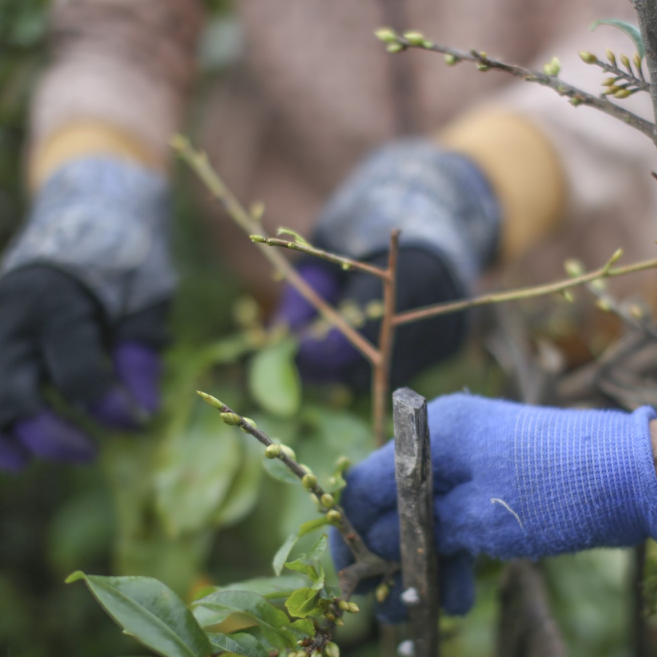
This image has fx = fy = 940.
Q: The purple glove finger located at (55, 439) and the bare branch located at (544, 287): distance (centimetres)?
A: Estimated: 33.5 cm.
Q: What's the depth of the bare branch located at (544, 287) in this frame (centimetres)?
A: The bare branch located at (544, 287) sits about 45.5 cm away.
